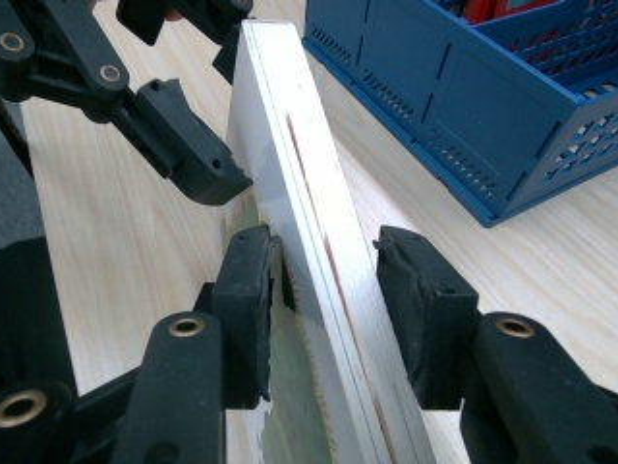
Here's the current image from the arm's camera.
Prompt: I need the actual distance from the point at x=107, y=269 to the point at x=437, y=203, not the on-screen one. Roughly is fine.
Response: 21 centimeters.

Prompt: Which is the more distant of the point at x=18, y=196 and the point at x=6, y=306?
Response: The point at x=18, y=196.

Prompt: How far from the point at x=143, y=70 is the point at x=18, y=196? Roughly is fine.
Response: 95 centimeters.

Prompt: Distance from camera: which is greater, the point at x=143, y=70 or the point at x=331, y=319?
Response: The point at x=143, y=70.

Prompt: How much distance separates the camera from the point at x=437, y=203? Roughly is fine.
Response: 29 centimeters.

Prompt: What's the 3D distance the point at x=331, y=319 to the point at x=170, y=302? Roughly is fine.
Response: 17 centimeters.

